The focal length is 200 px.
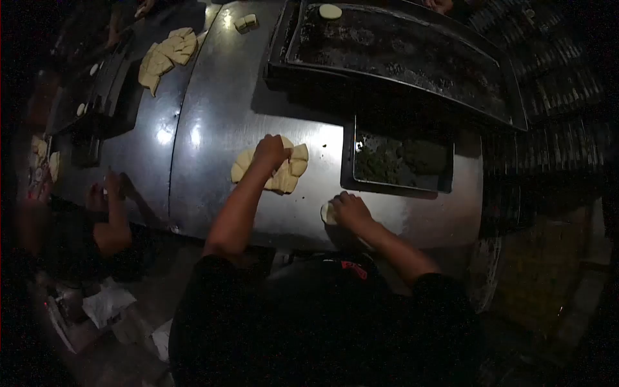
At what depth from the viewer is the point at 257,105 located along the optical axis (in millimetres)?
557

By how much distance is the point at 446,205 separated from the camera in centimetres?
64.1

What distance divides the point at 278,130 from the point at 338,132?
0.600 ft

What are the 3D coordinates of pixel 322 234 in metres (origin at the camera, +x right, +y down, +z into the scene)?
(0.019, 0.126, 0.581)

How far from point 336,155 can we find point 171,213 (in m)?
0.592

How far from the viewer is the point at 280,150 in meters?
0.475

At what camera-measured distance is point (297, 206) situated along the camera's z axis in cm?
57.9

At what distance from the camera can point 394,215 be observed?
59.8 centimetres

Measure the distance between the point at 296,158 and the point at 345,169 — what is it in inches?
6.05

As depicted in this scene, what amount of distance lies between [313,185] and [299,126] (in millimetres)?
184

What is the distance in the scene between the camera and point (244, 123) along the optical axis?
55.7 cm

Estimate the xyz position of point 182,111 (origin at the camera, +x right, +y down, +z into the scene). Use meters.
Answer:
(-0.474, -0.290, 0.549)

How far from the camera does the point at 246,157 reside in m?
0.535

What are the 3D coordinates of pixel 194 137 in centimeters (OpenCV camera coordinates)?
(-40.3, -18.3, 55.1)

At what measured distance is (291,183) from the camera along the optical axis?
54.3cm

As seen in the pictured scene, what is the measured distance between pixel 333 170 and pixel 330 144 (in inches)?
3.10

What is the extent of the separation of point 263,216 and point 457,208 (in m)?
0.732

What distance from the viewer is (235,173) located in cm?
52.6
